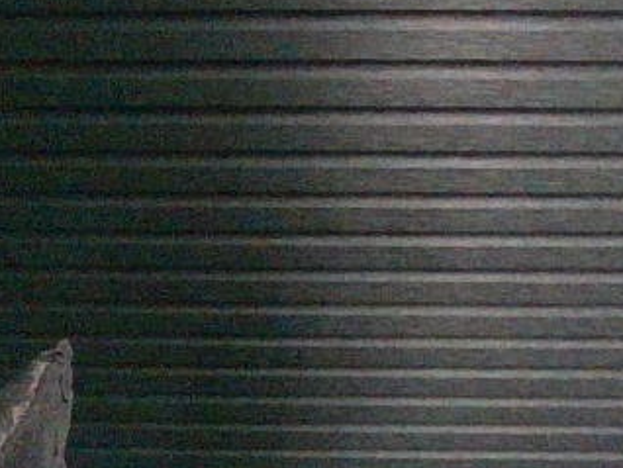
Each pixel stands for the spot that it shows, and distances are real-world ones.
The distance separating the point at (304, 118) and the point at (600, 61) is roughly 0.128 m.
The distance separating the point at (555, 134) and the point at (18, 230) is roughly 0.255 m.
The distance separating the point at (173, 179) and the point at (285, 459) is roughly 0.193 m.
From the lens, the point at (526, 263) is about 0.393 m away.
